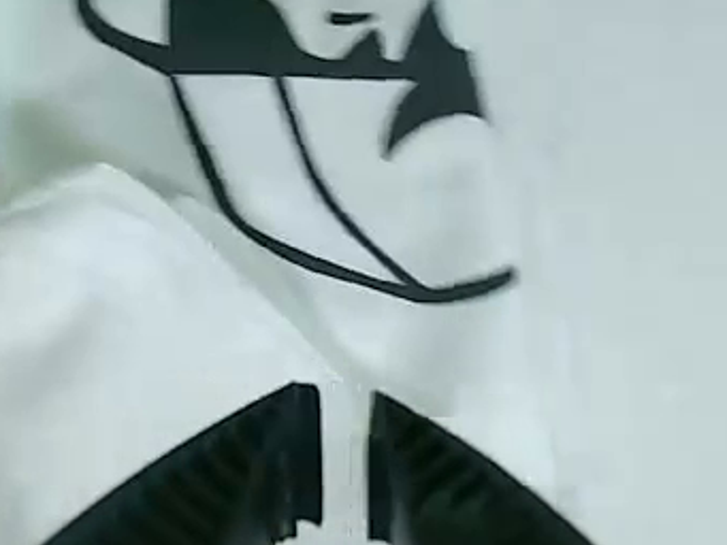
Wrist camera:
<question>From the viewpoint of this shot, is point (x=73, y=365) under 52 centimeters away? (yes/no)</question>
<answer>yes</answer>
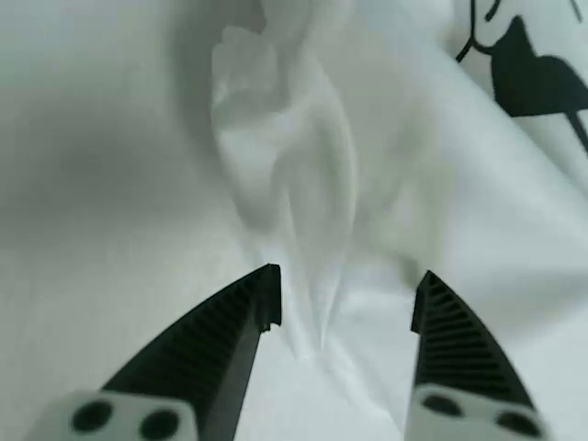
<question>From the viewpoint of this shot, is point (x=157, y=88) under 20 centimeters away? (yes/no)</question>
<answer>yes</answer>
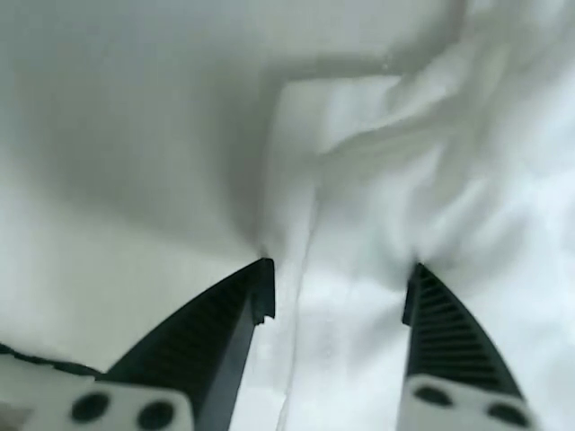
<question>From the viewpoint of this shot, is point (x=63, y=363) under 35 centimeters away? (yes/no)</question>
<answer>yes</answer>
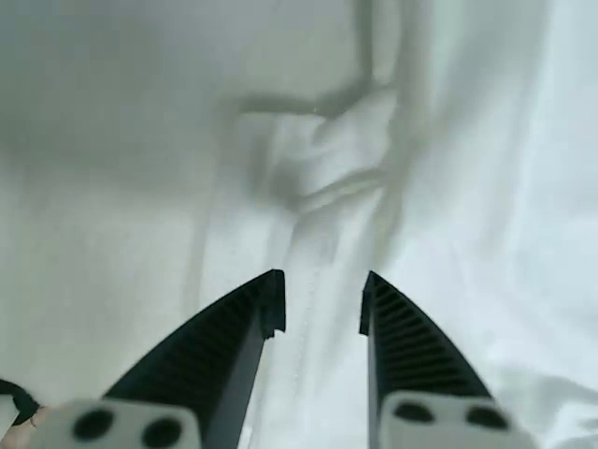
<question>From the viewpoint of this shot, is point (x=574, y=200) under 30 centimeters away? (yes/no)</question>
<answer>yes</answer>
